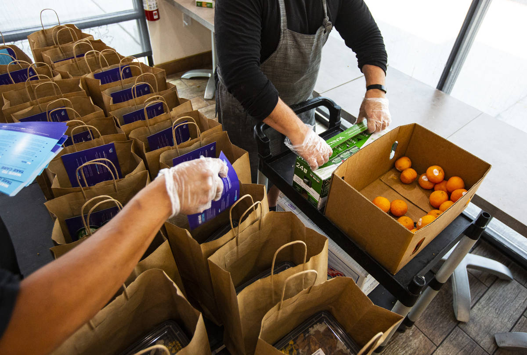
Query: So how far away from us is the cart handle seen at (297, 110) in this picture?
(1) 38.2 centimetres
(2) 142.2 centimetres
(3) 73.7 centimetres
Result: (2)
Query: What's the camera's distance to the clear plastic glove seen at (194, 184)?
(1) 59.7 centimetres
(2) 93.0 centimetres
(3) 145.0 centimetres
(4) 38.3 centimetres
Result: (2)
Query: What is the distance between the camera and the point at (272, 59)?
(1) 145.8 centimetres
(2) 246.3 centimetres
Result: (1)
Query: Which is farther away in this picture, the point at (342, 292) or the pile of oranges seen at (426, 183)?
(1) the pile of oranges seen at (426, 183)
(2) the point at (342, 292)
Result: (1)
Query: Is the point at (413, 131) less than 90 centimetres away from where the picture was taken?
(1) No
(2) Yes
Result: (1)
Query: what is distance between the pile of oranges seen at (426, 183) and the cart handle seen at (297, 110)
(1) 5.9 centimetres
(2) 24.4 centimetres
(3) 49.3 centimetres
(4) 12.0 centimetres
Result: (3)
